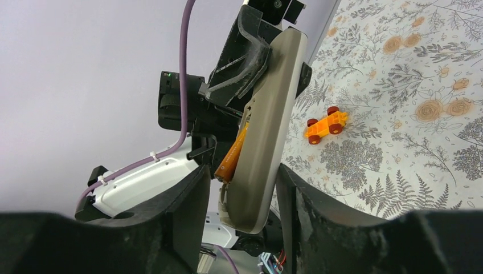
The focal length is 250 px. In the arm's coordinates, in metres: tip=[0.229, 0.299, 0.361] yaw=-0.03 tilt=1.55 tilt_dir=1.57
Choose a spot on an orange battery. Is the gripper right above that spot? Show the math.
Orange battery: at (225, 171)
Where the gripper would land: (242, 170)
Error right in the picture ≈ -0.005 m
Error up in the picture ≈ -0.001 m
Picture right, in the arm's axes = (cos(yaw), sin(yaw)) = (cos(-0.03), sin(-0.03)) = (1.000, -0.030)
Picture up, in the arm's axes = (-sin(yaw), cos(yaw)) = (0.030, 1.000)
Move = error right · picture right + error up · picture up = -0.005 · (1.000, -0.030) + (-0.001) · (0.030, 1.000) = (-0.005, -0.001) m
New position = tip + move = (0.229, 0.299) + (-0.005, -0.001) = (0.224, 0.298) m
Length of the move = √((-0.005)² + (-0.001)²) = 0.005 m
Lined up (within 0.02 m)? 0.005 < 0.02, so yes
